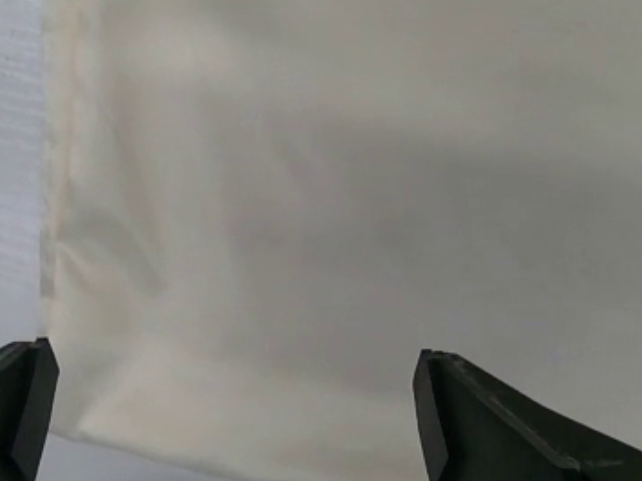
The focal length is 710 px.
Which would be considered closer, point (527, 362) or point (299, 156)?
point (299, 156)

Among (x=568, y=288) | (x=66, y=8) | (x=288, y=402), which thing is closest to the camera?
(x=66, y=8)

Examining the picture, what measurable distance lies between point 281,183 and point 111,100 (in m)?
0.063

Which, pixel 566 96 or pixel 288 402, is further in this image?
pixel 288 402

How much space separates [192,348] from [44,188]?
0.260ft

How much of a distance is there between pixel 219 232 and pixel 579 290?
0.413ft

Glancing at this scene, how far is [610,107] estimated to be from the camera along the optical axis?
23.2cm

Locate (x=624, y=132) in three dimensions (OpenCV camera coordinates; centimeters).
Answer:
(9.5, -3.4, 23.5)

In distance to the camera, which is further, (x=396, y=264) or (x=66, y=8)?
(x=396, y=264)

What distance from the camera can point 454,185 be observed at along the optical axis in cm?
24.3

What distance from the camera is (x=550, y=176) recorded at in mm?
239

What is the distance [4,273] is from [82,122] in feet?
0.225

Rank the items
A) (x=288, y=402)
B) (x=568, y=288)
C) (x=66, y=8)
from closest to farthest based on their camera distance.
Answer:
1. (x=66, y=8)
2. (x=568, y=288)
3. (x=288, y=402)

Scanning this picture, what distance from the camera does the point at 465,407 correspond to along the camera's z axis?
0.123m

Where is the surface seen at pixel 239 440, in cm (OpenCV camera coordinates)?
(-3.2, 8.0, 27.7)

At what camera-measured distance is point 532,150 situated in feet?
0.775

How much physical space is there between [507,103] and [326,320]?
96mm

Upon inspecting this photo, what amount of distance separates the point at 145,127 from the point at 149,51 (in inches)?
0.97

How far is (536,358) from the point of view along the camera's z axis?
262mm

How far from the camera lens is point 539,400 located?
26.9 centimetres

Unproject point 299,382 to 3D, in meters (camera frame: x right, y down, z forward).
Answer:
(-0.008, 0.054, 0.269)

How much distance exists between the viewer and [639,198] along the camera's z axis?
9.51 inches

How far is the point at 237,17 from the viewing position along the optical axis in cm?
22.5
